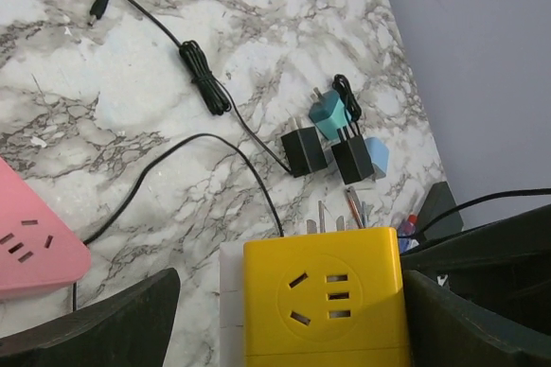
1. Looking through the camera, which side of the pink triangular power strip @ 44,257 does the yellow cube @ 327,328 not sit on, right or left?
left
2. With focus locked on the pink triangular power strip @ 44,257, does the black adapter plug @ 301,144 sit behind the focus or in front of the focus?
behind the focus
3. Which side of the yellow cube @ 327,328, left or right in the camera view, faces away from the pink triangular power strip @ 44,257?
right
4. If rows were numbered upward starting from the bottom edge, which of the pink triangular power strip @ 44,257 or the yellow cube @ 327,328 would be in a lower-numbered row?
the yellow cube
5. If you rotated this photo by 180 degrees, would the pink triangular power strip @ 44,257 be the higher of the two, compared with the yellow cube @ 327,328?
no
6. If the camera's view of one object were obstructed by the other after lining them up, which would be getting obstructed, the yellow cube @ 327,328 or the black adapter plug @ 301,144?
the black adapter plug
